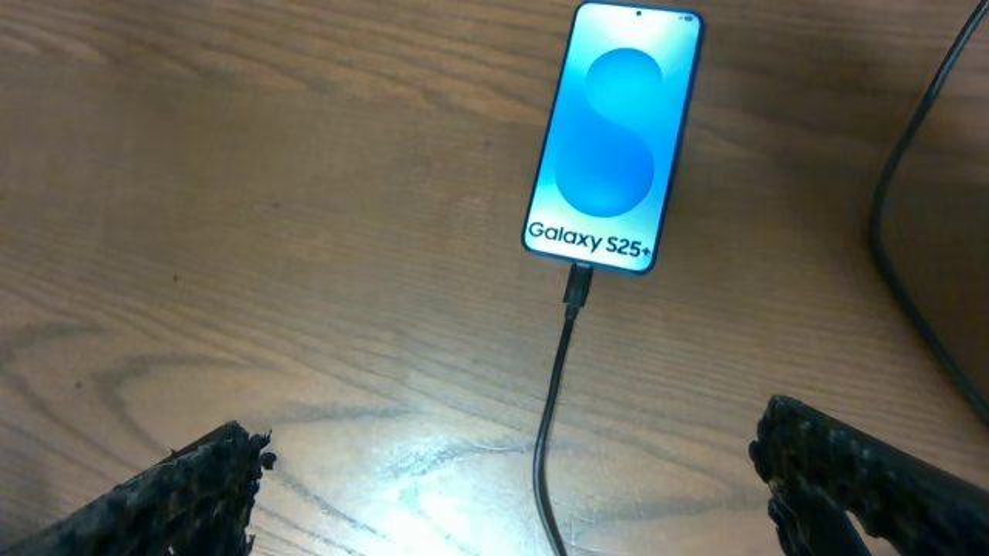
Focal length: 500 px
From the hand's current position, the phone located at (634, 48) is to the right.
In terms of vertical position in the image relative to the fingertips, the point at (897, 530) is further down.
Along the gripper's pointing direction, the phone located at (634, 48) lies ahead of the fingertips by 9.6 inches.
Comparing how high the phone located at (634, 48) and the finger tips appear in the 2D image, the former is higher.
